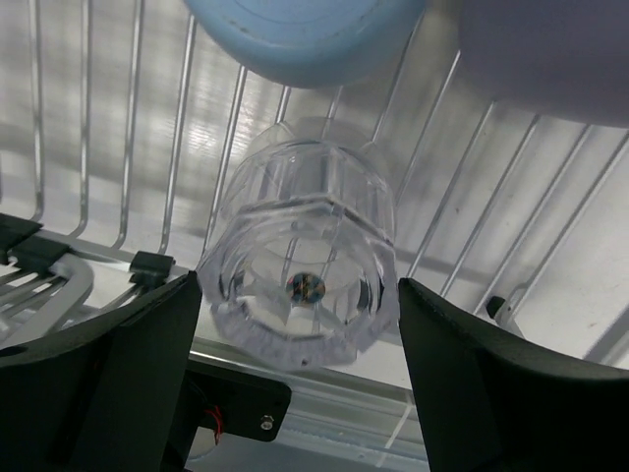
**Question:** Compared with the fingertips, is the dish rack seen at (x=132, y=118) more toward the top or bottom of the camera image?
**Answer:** top

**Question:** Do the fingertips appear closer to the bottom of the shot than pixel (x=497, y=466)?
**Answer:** no

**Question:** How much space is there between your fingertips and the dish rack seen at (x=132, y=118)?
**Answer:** ~163 mm

